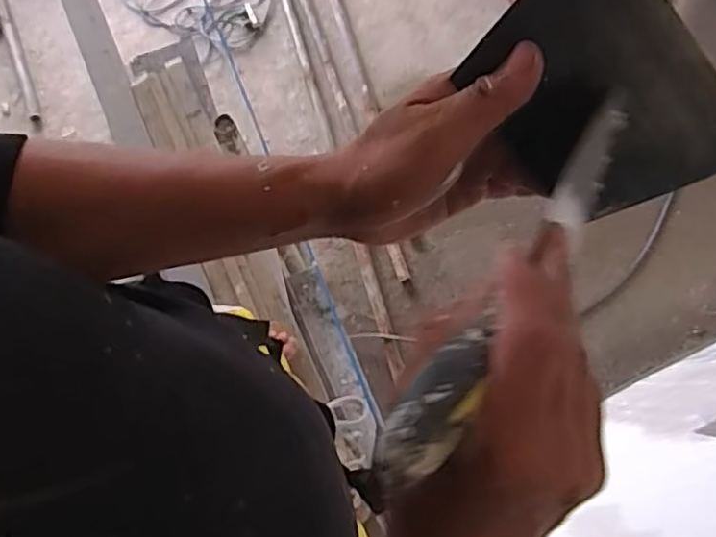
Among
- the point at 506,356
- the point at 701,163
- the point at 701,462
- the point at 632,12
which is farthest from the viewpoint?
the point at 701,462

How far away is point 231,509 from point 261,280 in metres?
1.212

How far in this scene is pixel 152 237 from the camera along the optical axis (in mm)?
361

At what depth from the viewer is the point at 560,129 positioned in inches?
13.52

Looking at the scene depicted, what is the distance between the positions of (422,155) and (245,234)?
0.371ft

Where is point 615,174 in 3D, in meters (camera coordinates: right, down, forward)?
(0.135, -0.050, 0.350)

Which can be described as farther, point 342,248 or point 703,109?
point 342,248

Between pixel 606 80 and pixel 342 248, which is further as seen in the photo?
pixel 342 248

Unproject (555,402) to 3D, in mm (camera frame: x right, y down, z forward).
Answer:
(74, 50, 254)

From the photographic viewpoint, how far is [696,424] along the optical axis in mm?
1635

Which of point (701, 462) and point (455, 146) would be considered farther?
point (701, 462)

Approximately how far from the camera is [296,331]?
1.452 m

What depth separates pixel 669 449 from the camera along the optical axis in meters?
1.548

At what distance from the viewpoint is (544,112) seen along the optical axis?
337mm

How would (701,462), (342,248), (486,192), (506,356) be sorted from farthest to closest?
(342,248) > (701,462) > (486,192) > (506,356)

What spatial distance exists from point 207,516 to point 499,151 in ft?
0.748

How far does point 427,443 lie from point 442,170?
14.1 cm

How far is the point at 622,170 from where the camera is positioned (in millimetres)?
349

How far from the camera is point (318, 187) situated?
1.117 ft

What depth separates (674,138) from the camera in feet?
1.096

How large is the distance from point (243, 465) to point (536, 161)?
0.217 meters

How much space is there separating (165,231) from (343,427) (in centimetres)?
26.9

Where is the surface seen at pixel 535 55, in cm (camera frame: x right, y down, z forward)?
(8.2, -9.9, 30.4)
